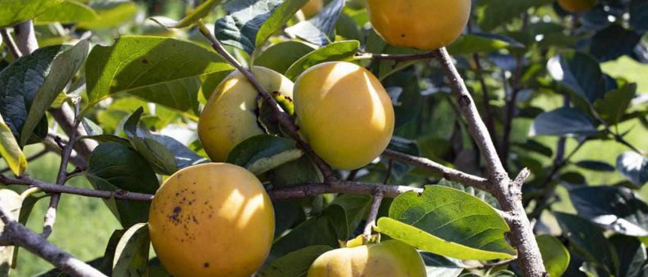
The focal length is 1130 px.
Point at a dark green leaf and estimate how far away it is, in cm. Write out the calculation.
Location: (152, 71)
Edge pixels: (85, 71), (229, 69)
Size in the image = √((229 - 85)² + (71 - 69)²) = 144 px
True size ≈ 9.3 cm
Depth = focal length × true size / size in the image = 1130 × 9.3 / 144 = 73.0 cm
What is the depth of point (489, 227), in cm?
66.2
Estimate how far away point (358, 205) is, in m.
0.859
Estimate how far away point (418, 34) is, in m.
0.733
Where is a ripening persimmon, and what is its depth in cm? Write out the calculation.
Location: (343, 113)
Edge pixels: (315, 66), (372, 159)
Size in the image = √((372 - 315)² + (159 - 66)²) = 109 px
True size ≈ 6.7 cm
Depth = focal length × true size / size in the image = 1130 × 6.7 / 109 = 69.5 cm
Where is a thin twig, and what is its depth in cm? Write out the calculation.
Location: (270, 102)
Edge pixels: (199, 20), (335, 179)
Size in the image = √((335 - 199)² + (179 - 20)²) = 209 px
True size ≈ 13.4 cm
Depth = focal length × true size / size in the image = 1130 × 13.4 / 209 = 72.4 cm
